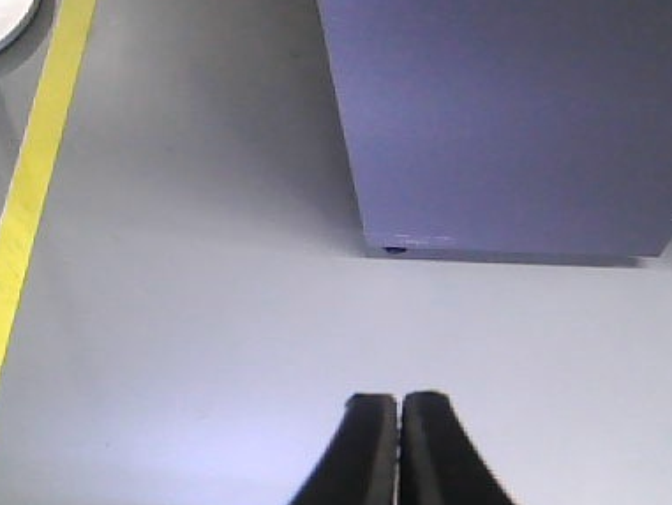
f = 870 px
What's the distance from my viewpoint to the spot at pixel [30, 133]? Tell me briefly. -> 1.318 m or so.
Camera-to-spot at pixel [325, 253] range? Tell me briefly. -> Roughly 1.169 m from the viewpoint.
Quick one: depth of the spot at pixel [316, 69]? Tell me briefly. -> Looks like 1.283 m.
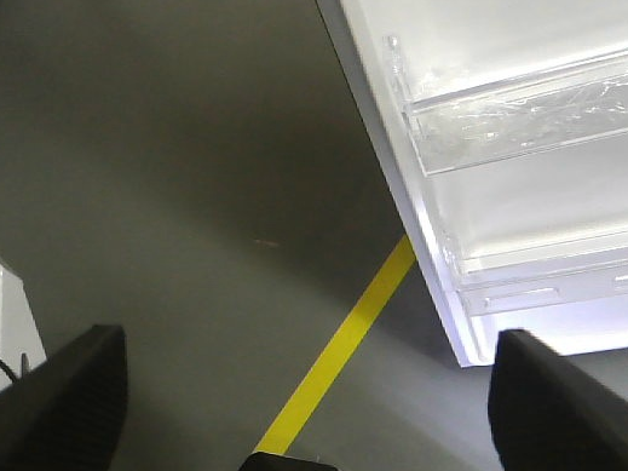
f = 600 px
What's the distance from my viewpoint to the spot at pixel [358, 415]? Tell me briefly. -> 1.106 m or so.
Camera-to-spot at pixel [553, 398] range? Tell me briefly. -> Roughly 0.095 m from the viewpoint.
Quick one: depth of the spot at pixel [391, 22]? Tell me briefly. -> Looks like 0.432 m.
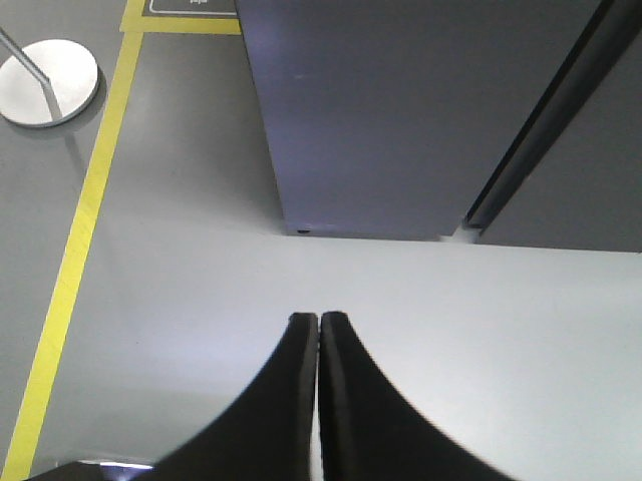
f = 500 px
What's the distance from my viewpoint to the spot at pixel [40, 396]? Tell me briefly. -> 1.049 m or so.
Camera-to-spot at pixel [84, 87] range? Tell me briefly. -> Roughly 1.327 m from the viewpoint.
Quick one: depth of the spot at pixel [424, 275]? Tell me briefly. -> Looks like 1.102 m.
